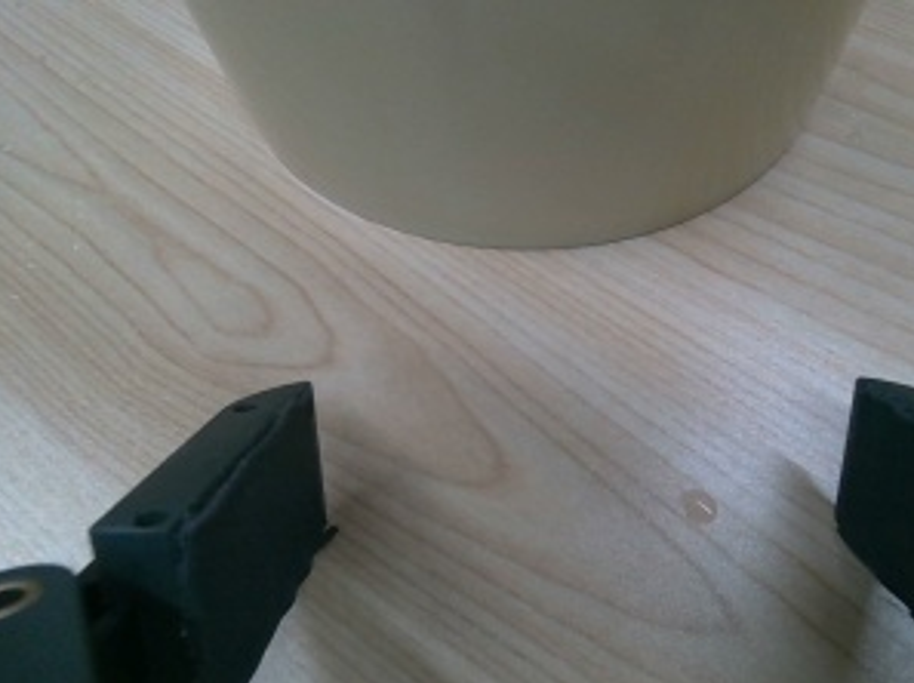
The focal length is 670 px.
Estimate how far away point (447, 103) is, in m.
0.098
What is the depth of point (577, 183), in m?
0.111
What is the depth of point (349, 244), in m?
0.127
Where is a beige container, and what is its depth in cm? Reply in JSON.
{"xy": [493, 121], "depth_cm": 10.0}
